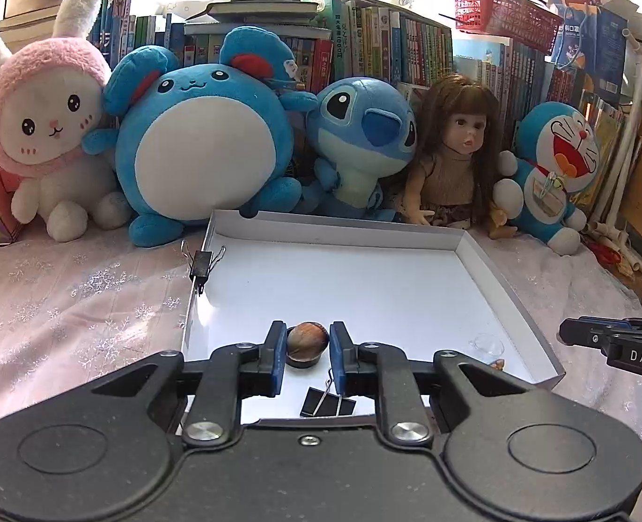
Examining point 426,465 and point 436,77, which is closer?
point 426,465

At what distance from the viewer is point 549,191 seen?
46.1 centimetres

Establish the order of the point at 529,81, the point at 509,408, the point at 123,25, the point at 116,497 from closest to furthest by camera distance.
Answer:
the point at 116,497 → the point at 509,408 → the point at 123,25 → the point at 529,81

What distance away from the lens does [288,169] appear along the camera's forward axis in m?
0.41

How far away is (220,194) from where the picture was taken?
34.1 cm

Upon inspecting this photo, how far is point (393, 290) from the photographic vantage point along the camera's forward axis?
0.34 metres

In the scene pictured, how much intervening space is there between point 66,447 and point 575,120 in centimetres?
65.2

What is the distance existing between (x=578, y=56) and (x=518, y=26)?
191mm

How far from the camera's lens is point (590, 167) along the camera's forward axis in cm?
43.9

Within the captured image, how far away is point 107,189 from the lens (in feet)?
1.16

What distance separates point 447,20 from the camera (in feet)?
1.67

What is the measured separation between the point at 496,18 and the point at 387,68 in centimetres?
23.4

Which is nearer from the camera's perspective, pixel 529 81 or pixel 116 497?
pixel 116 497

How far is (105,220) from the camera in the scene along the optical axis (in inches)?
13.87

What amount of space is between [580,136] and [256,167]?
1.658ft

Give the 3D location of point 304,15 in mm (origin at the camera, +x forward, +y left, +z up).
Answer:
(388, 20, 331)

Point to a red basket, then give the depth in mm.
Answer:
[506,16], 434 mm

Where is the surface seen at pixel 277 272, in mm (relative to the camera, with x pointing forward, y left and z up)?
(332, 41, -11)
